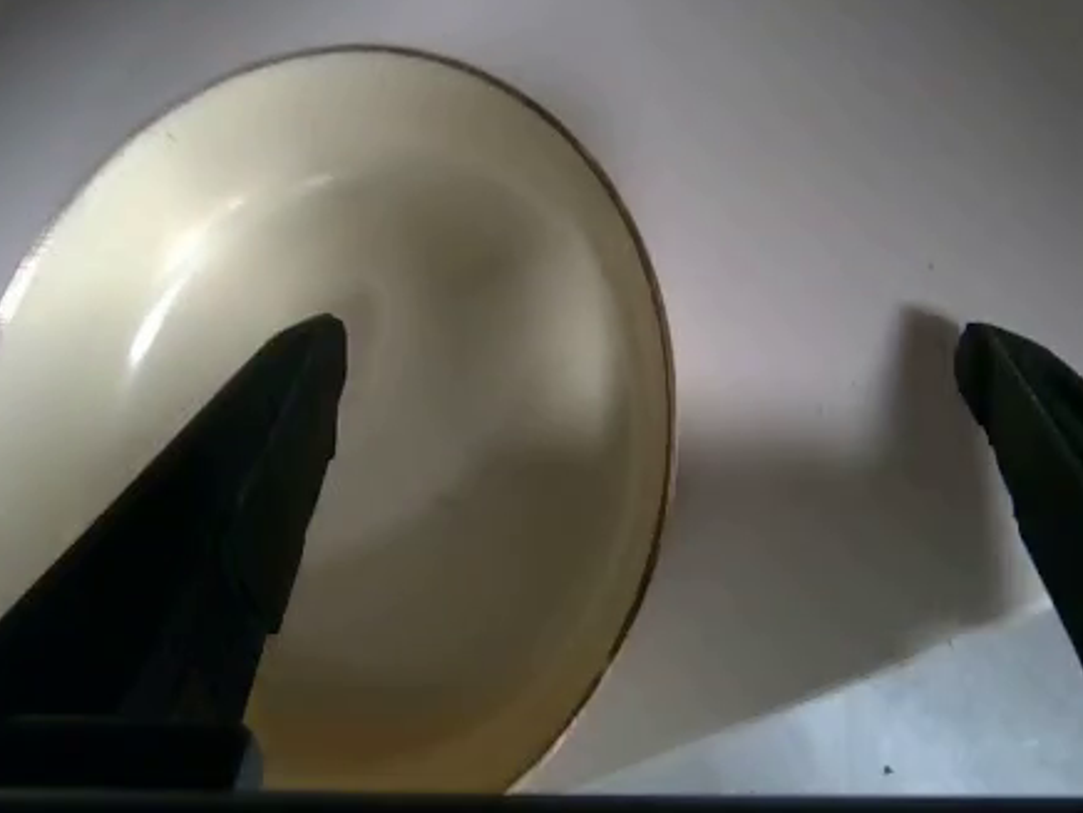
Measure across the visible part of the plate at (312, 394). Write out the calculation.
Real size ~ 14.4 cm
Opposite edges: (39, 249), (646, 573)
Size in pixels = sqrt((646 - 39)**2 + (573 - 249)**2) = 688 px
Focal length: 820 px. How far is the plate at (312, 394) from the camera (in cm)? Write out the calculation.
Distance from the camera = focal length * real size / size in pixels = 820 * 14.4 / 688 = 17.2 cm
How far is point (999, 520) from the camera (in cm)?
14.0
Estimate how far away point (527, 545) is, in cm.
16.1
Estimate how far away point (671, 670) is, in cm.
15.4
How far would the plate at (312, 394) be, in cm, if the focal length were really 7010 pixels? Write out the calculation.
Distance from the camera = focal length * real size / size in pixels = 7010 * 14.4 / 688 = 146.7 cm
